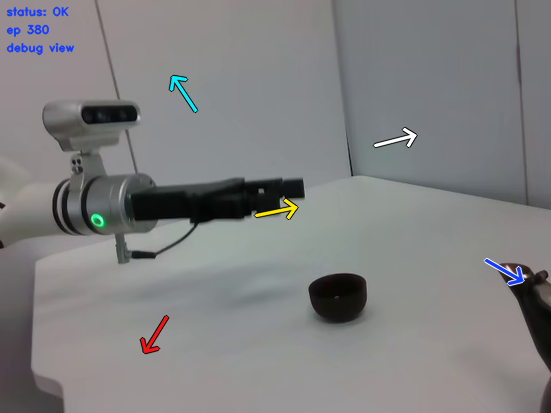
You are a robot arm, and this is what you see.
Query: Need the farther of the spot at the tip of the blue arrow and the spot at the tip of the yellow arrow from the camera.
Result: spot at the tip of the yellow arrow
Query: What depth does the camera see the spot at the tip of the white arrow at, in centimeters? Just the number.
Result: 84.3
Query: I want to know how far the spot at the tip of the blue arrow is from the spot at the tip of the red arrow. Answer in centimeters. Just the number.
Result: 31.6
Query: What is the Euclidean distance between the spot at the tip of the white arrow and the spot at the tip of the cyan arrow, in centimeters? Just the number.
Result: 39.6
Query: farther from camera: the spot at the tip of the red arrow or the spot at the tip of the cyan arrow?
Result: spot at the tip of the cyan arrow
